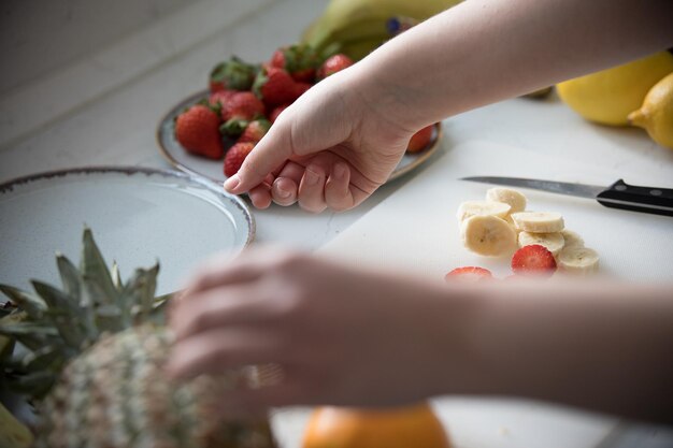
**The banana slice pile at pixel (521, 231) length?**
3 in

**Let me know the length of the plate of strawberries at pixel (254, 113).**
8 in

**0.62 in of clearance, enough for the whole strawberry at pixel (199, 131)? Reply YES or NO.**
NO

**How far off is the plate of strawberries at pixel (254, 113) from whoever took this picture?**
33 in

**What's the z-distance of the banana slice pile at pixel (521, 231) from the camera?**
28 in

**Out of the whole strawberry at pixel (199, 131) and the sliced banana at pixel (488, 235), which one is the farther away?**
the whole strawberry

